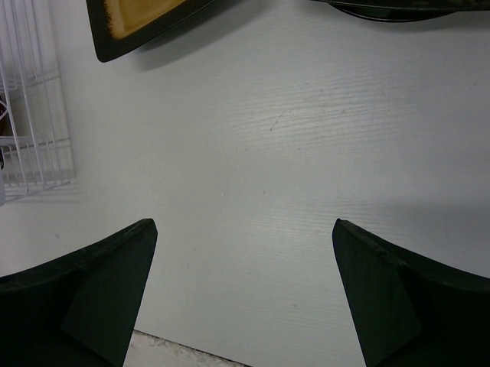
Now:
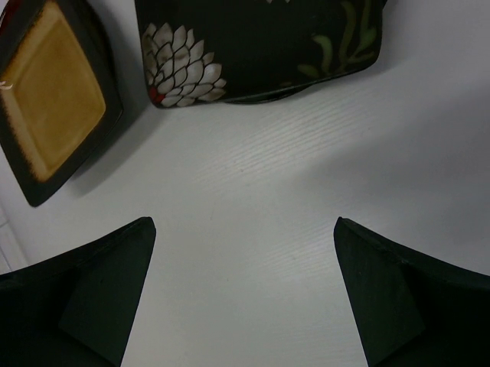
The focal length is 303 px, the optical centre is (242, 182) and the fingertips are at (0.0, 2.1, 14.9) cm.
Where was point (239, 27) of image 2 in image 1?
out of view
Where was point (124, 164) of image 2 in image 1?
[202, 49]
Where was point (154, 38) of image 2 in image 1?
out of view
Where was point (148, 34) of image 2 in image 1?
out of view
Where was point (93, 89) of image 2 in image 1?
out of view
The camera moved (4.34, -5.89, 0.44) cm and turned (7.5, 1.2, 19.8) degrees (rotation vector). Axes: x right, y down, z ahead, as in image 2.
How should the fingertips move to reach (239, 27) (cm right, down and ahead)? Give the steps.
Same point in image 1: out of view, so can't triangulate
Depth by eye: about 24.6 cm
Right of the camera = (x - centre x) * depth / focal length = (239 - 242) * 24.6 / 303 = -0.2 cm
Down from the camera = (y - centre y) * depth / focal length = (27 - 182) * 24.6 / 303 = -12.6 cm
From the fingertips = (right, down, depth) - fingertips = (-0.2, -12.6, 24.6) - (0.0, 2.1, 14.9) = (-0.2, -14.7, 9.7) cm
Would closing now pinch that exact spot? no
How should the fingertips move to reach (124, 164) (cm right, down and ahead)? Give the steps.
Same point in image 1: (202, 49)
Lens distortion: small
With the camera's turn undone = (202, 49) rotated by (-7.5, -1.2, -19.8) degrees = (163, 114)
Parallax in y = 114 - 164 = -50 px
Pixels from centre = 114 - 182 = -68 px
Depth = (focal length * move down - pixels from centre * move ahead) / parallax = (303 * (-5.89) - (-68) * 0.44) / (-50) = (-1784.67 - (-29.92)) / (-50) = -1754.75 / (-50) = 35.1 cm
Right of the camera = (x - centre x) * depth / focal length = (124 - 242) * 35.1 / 303 = -13.7 cm
Down from the camera = (y - centre y) * depth / focal length = (164 - 182) * 35.1 / 303 = -2.1 cm
From the fingertips = (right, down, depth) - fingertips = (-13.7, -2.1, 35.1) - (0.0, 2.1, 14.9) = (-13.7, -4.2, 20.2) cm
Would closing now pinch that exact spot? no
